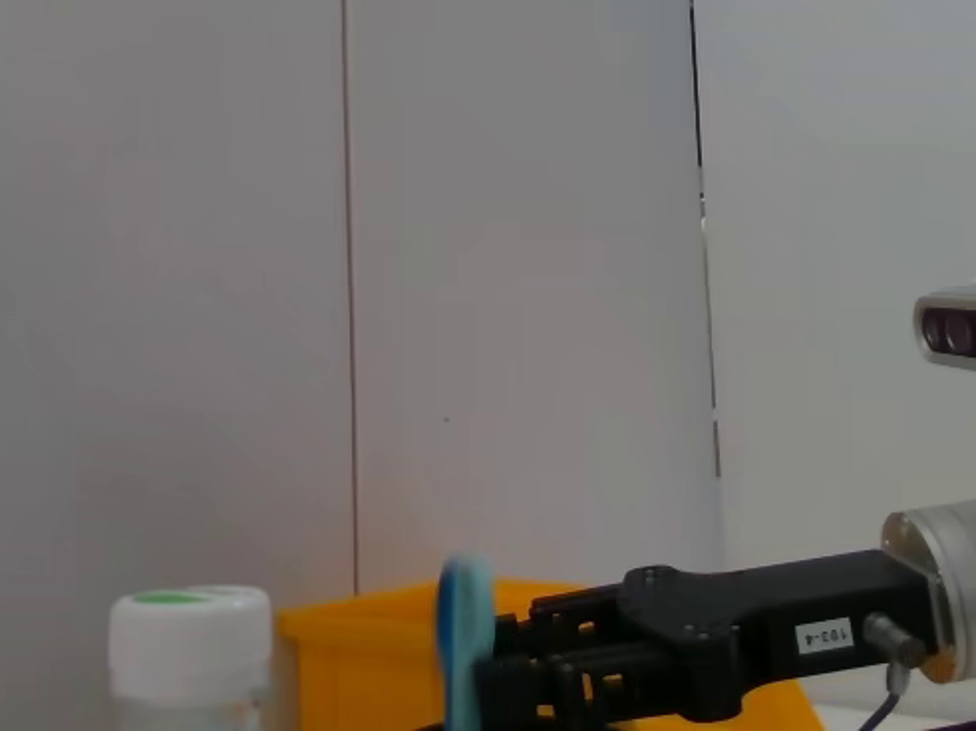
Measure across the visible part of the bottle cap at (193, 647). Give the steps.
Real size ≈ 3.2 cm
Endpoints: (108, 647), (271, 647)
Apparent size = 271 − 108 = 163 px
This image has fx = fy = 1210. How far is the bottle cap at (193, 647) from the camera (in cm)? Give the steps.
Depth = focal length × real size ÷ apparent size = 1210 × 3.2 ÷ 163 = 23.8 cm
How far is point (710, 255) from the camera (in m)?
0.96
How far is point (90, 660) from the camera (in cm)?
50.7
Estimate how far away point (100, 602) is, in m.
0.51
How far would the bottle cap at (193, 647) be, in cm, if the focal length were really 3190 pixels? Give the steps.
Depth = focal length × real size ÷ apparent size = 3190 × 3.2 ÷ 163 = 62.6 cm
